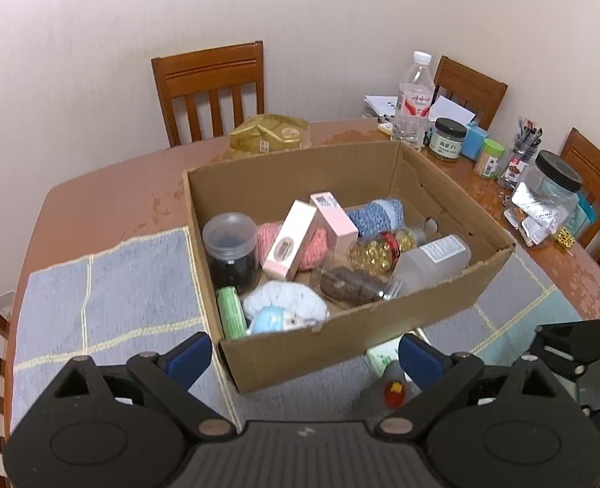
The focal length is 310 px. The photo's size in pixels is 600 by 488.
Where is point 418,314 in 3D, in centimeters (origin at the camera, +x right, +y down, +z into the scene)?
(10.2, 6.0, 24.6)

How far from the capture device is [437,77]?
1172 mm

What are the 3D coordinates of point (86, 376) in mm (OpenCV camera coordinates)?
(-65, 38, 70)

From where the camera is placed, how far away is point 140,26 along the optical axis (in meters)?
0.69

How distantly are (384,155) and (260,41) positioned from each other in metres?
0.79

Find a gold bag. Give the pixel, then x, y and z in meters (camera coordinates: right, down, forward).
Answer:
(267,133), at (-0.053, -0.180, 0.480)

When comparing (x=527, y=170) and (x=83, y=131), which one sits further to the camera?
(x=83, y=131)

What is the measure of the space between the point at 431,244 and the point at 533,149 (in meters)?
0.39

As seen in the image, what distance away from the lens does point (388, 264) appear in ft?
1.07

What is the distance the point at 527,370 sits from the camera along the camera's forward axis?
2.81 inches

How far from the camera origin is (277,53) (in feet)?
3.12

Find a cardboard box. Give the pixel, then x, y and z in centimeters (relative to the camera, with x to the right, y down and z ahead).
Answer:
(350, 340), at (3.9, 7.4, 22.8)

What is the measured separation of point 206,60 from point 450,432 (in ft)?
3.46

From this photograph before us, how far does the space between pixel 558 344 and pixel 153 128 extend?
3.837 feet

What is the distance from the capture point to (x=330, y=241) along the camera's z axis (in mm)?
352

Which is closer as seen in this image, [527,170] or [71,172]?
[527,170]

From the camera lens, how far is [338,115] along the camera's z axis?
1.23 meters

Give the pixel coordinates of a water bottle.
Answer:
(413, 100)

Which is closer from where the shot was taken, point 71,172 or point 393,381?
point 393,381

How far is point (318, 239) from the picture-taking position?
0.33 metres
